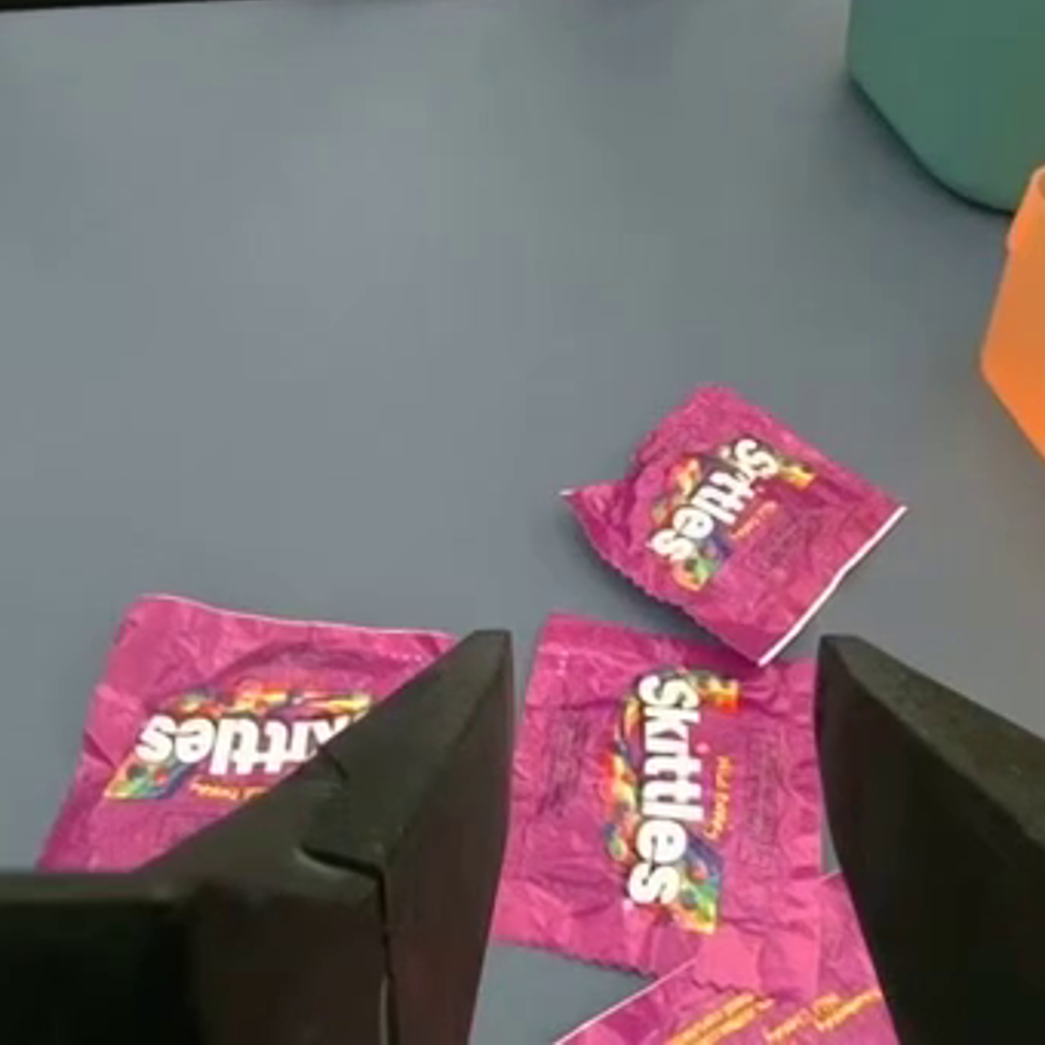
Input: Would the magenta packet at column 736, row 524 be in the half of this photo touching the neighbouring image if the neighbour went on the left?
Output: no
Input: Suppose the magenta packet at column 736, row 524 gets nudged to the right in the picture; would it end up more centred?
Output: no
